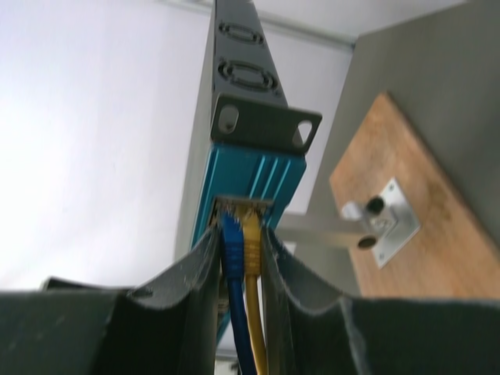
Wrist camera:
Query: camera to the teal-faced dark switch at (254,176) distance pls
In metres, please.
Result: 0.141
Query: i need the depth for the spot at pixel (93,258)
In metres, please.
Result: 0.902
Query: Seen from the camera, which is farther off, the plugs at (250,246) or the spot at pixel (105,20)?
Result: spot at pixel (105,20)
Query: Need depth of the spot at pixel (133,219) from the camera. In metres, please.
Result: 0.871
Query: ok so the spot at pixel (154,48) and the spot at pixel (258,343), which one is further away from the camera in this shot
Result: spot at pixel (154,48)
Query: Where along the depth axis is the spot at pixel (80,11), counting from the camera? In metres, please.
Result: 0.660
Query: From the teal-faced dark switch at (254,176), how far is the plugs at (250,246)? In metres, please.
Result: 0.032
